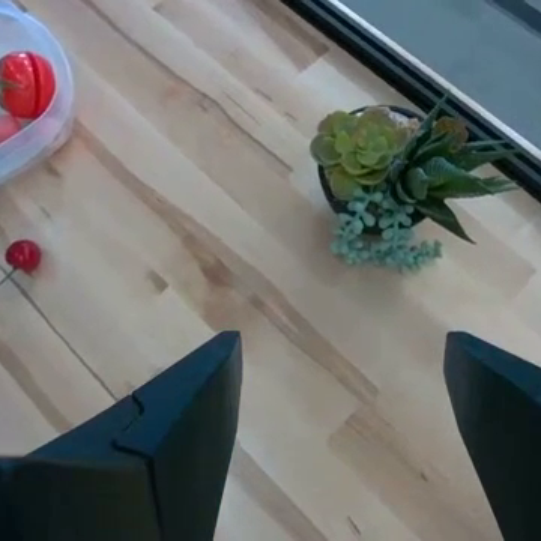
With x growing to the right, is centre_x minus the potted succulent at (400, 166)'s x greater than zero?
no

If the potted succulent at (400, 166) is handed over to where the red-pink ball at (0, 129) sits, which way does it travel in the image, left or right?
left

